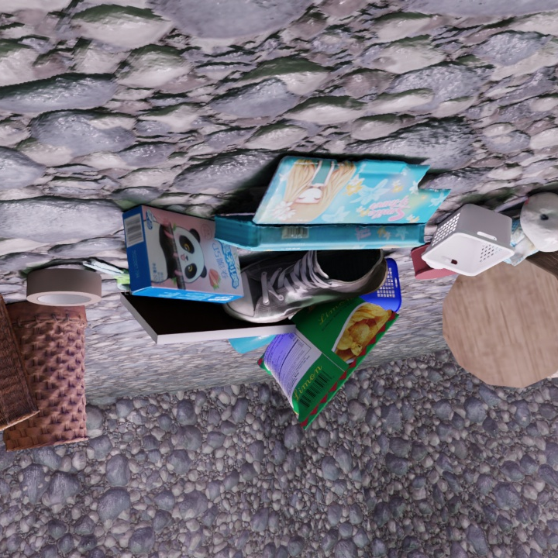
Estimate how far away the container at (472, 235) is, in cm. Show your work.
Edge pixels: (421, 254), (513, 254)
True span ≈ 12.0 cm
Apparent span = 513 - 421 = 92 px
Focal length ≈ 710 px
Depth = focal length · true span / apparent span = 710 · 12.0 / 92 = 92.6 cm
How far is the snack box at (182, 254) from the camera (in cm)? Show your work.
Edge pixels: (126, 255), (237, 255)
True span ≈ 12.0 cm
Apparent span = 237 - 126 = 111 px
Depth = focal length · true span / apparent span = 710 · 12.0 / 111 = 76.8 cm
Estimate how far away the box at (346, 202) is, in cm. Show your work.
Edge pixels: (216, 216), (432, 214)
True span ≈ 23.0 cm
Apparent span = √((432 - 216)² + (216 - 214)²) = 216 px
Depth = focal length · true span / apparent span = 710 · 23.0 / 216 = 75.6 cm
